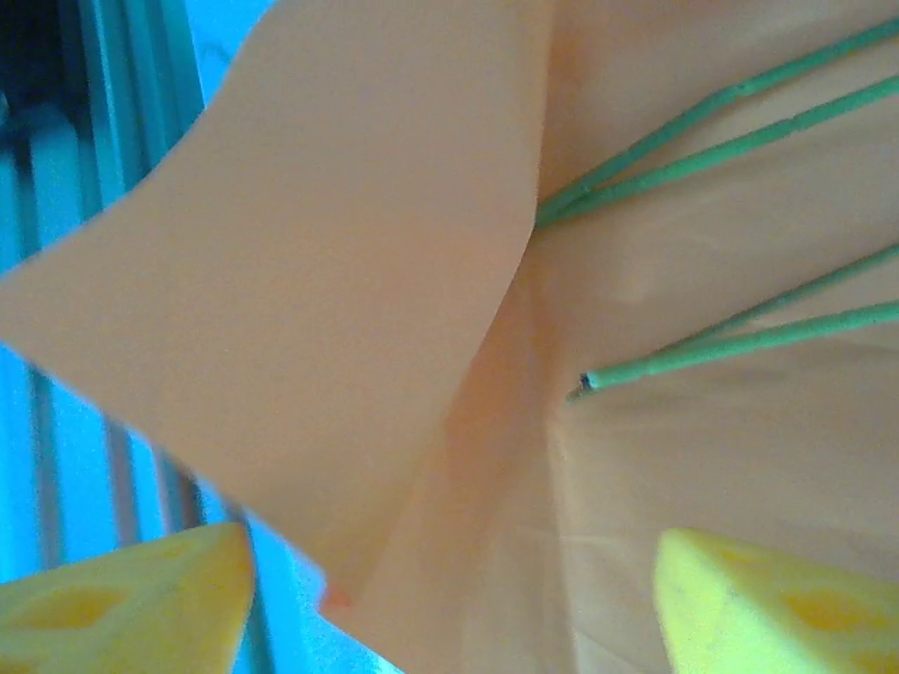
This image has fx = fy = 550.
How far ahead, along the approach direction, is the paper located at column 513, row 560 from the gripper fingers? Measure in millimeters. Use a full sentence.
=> To be level with the paper located at column 513, row 560, the gripper must still advance 51 mm.
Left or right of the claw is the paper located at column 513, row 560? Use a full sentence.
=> Relative to my fingers, the paper located at column 513, row 560 is on my right.
